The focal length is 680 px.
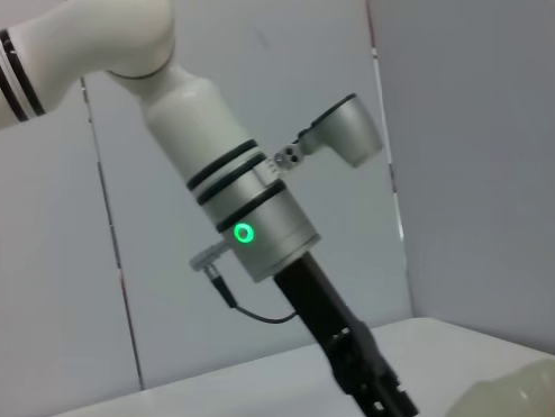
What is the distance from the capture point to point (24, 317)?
33.27 inches

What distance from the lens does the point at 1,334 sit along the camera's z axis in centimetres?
83.7

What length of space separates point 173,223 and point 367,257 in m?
0.294

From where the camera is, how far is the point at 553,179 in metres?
0.724

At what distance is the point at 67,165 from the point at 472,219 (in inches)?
20.13

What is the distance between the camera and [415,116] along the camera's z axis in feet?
3.046

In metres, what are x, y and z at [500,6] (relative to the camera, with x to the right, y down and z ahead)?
(0.242, -0.219, 0.745)

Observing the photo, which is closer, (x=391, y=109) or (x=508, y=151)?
(x=508, y=151)

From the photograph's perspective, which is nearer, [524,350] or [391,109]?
[524,350]

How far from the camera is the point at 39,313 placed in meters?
0.851

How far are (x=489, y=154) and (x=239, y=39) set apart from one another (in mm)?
358

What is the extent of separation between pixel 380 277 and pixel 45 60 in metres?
0.672

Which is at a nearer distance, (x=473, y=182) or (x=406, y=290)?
(x=473, y=182)

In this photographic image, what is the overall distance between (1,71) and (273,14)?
545 millimetres

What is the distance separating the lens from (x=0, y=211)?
0.831 m

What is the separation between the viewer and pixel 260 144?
3.068 ft

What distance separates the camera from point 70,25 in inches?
17.15

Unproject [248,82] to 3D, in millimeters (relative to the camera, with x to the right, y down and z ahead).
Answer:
(-39, -170, 923)

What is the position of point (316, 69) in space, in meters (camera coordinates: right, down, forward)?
(0.054, -0.195, 0.955)

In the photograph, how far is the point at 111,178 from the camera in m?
0.871

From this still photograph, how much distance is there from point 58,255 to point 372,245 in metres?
0.439
